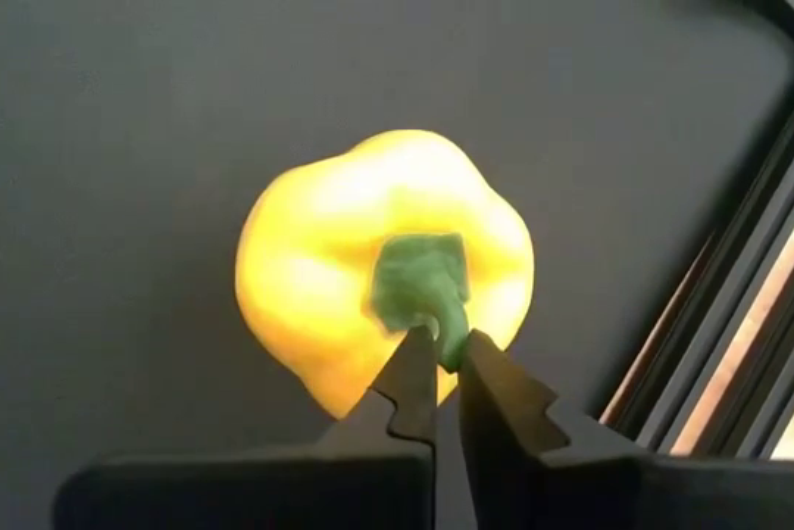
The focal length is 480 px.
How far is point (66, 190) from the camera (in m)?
0.157
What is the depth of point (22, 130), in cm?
15.2
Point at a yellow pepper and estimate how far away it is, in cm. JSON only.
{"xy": [385, 243], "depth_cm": 11.3}
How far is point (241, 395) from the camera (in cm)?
17.6
